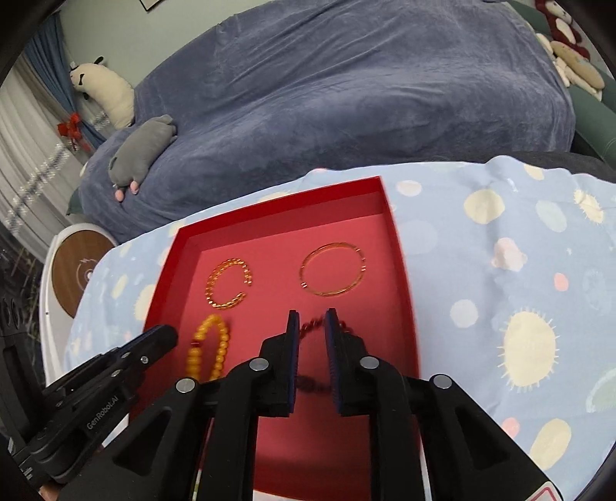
> I'd like the distance from the camera to the red tray at (277, 215).
The distance between the lens and the red tray at (277, 215) is 0.243 meters.
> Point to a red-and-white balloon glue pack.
The camera can't see the red-and-white balloon glue pack from here.
> What's the range from the camera to the point at (300, 359)?
The point at (300, 359) appears at a camera distance of 0.179 meters.
